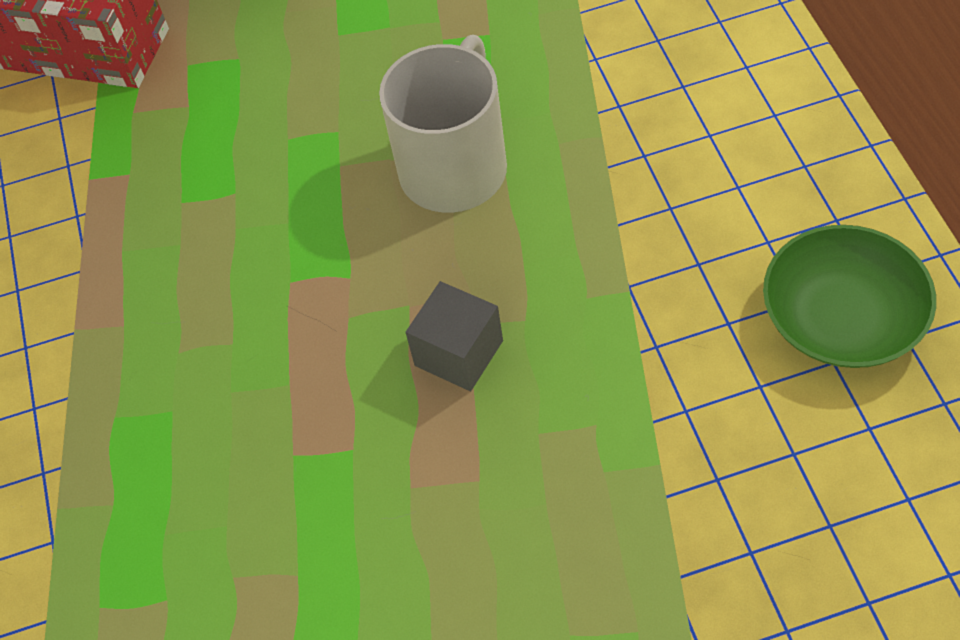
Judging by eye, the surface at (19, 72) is 107.2 centimetres from the camera.
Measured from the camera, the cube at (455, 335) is 84.4 centimetres away.
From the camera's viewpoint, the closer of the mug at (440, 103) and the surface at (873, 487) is the surface at (873, 487).
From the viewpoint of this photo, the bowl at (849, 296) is 88.0 centimetres away.
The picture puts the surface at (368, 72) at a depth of 103.5 centimetres.
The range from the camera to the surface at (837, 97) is 97.7 centimetres.
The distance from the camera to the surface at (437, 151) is 89.4 centimetres.
